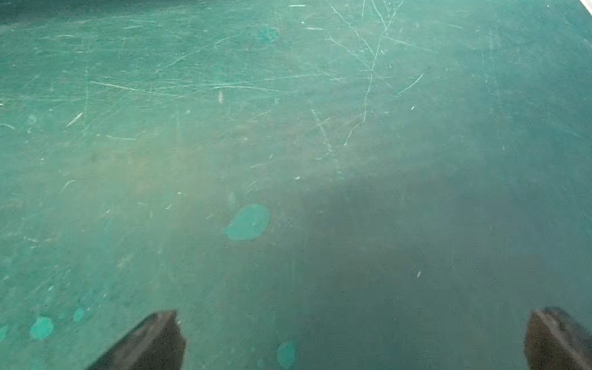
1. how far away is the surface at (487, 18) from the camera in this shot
about 237mm
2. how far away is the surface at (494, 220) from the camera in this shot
about 181mm
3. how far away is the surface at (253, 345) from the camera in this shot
about 171mm
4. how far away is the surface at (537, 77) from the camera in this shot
about 214mm
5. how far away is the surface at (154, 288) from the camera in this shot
about 185mm
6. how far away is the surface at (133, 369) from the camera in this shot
about 91mm
